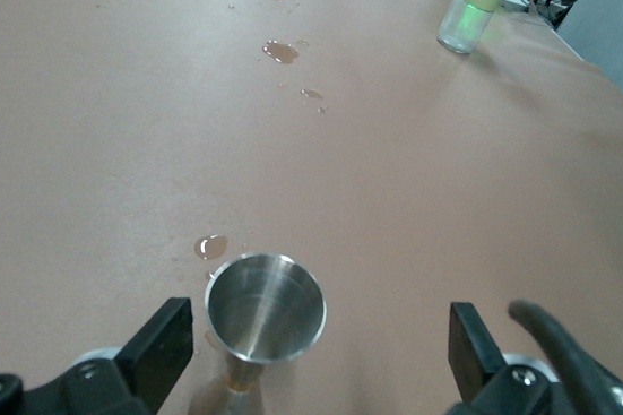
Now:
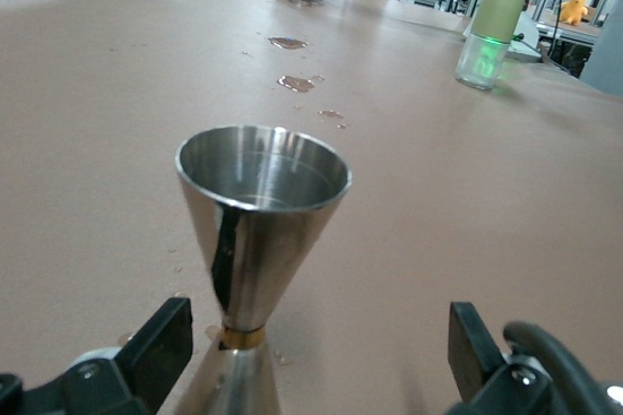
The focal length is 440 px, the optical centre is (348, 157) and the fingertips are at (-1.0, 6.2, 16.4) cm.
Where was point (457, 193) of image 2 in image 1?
[419, 191]
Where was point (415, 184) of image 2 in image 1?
[383, 181]
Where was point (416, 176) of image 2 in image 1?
[385, 172]
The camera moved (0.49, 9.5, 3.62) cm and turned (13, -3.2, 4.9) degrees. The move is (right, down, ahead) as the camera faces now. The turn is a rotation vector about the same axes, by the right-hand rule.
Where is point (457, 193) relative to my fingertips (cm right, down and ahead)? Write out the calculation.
Match in image 1: (419, 191)
Lens distortion: small
With the camera's turn undone = (419, 191) rotated by (-13, 3.2, -4.9) degrees = (455, 288)
Parallax in y = 288 - 193 = 95 px
Pixels from centre = 288 - 157 = 131 px
Depth = (focal length * move down - pixels from centre * move ahead) / parallax = (440 * 9.5 - 131 * 3.62) / 95 = (4180 - 474.22) / 95 = 3705.78 / 95 = 39.0 cm
Right of the camera = (x - centre x) * depth / focal length = (457 - 348) * 39.0 / 440 = 9.7 cm
Down from the camera = (y - centre y) * depth / focal length = (193 - 157) * 39.0 / 440 = 3.2 cm
Offset = (right, down, depth) - fingertips = (9.7, 3.2, 39.0) - (-1.0, 6.2, 16.4) = (10.7, -3.0, 22.6) cm
Between the fingers? no
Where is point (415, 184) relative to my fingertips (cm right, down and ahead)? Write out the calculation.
Match in image 1: (383, 181)
Lens distortion: small
With the camera's turn undone = (383, 181) rotated by (-13, 3.2, -4.9) degrees = (416, 280)
Parallax in y = 280 - 184 = 96 px
Pixels from centre = 280 - 157 = 123 px
Depth = (focal length * move down - pixels from centre * move ahead) / parallax = (440 * 9.5 - 123 * 3.62) / 96 = (4180 - 445.26) / 96 = 3734.74 / 96 = 38.9 cm
Right of the camera = (x - centre x) * depth / focal length = (415 - 348) * 38.9 / 440 = 5.9 cm
Down from the camera = (y - centre y) * depth / focal length = (184 - 157) * 38.9 / 440 = 2.4 cm
Offset = (right, down, depth) - fingertips = (5.9, 2.4, 38.9) - (-1.0, 6.2, 16.4) = (6.9, -3.8, 22.5) cm
Between the fingers? no
